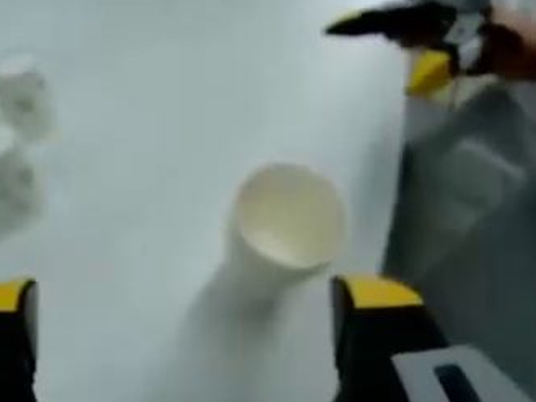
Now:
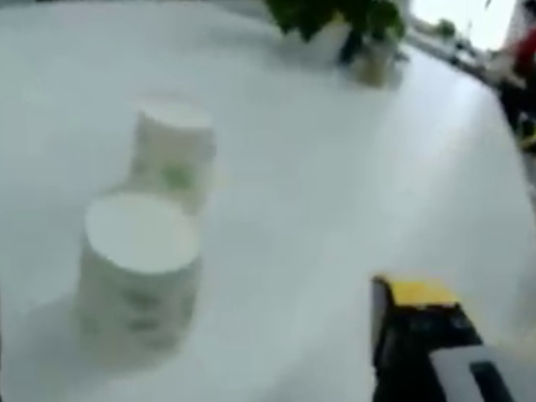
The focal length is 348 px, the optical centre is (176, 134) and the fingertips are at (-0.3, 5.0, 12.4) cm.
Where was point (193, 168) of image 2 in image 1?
[31, 97]
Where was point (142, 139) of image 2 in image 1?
out of view
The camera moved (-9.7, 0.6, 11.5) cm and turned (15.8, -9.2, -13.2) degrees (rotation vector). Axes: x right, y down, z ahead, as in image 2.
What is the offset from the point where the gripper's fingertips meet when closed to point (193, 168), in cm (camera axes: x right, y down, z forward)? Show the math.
Same point in image 1: (31, 97)
Lens distortion: too large to triangulate
Depth ≈ 22.7 cm
Right of the camera = (x - centre x) * depth / focal length = (193 - 176) * 22.7 / 348 = 1.1 cm
Down from the camera = (y - centre y) * depth / focal length = (168 - 134) * 22.7 / 348 = 2.2 cm
Offset = (right, down, depth) - fingertips = (1.1, 2.2, 22.7) - (-0.3, 5.0, 12.4) = (1.4, -2.8, 10.3) cm
If I closed now, would that point be between the fingertips? no
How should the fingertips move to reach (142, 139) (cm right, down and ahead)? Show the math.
Same point in image 1: out of view, so can't triangulate
Depth ≈ 22.5 cm
Right of the camera = (x - centre x) * depth / focal length = (142 - 176) * 22.5 / 348 = -2.2 cm
Down from the camera = (y - centre y) * depth / focal length = (139 - 134) * 22.5 / 348 = 0.3 cm
Offset = (right, down, depth) - fingertips = (-2.2, 0.3, 22.5) - (-0.3, 5.0, 12.4) = (-1.9, -4.7, 10.1) cm
If I closed now, would that point be between the fingertips? no
